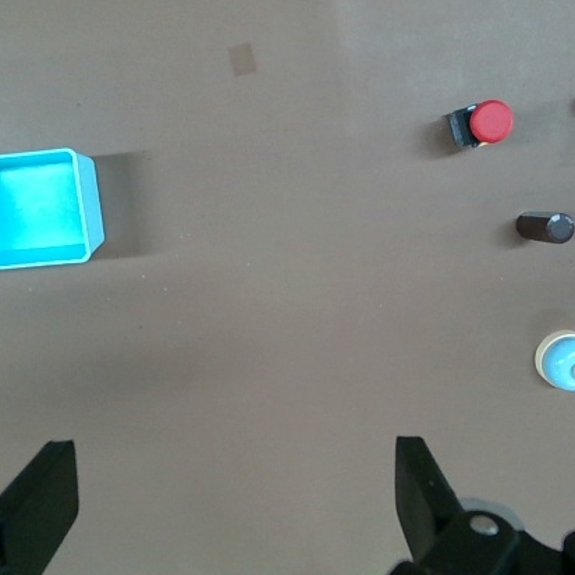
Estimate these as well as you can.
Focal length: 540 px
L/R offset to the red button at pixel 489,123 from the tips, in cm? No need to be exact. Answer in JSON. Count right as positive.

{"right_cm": 21}

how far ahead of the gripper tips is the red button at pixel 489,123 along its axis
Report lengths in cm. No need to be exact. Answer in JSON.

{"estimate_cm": 34}

